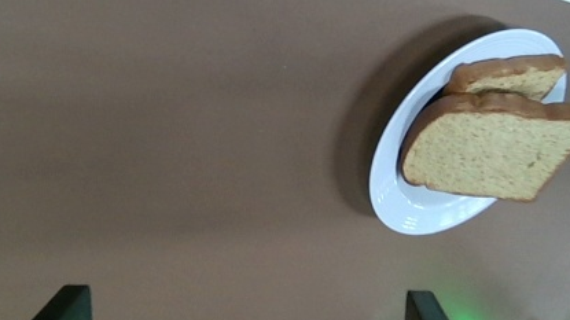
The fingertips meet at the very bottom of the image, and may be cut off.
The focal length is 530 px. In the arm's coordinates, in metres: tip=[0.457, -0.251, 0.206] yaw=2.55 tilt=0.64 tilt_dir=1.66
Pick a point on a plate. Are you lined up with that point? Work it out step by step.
Plate: pixel (408, 209)
Spot straight below the gripper: (118, 51)
Offset right in the image: about 0.229 m
Offset up in the image: about -0.204 m
Image right, in the arm's axes = (cos(yaw), sin(yaw)) = (cos(2.55), sin(2.55)) = (-0.830, 0.558)
Image up, in the arm's axes = (-sin(yaw), cos(yaw)) = (-0.558, -0.830)
Move = offset right * image right + offset up * image up = 0.229 * (-0.830, 0.558) + (-0.204) * (-0.558, -0.830) = (-0.076, 0.297) m
New position = tip + move = (0.457, -0.251) + (-0.076, 0.297) = (0.381, 0.046) m
Length of the move = sqrt((-0.076)^2 + 0.297^2) = 0.307 m
Lined up (within 0.02 m)? 0.307 >= 0.02, so no
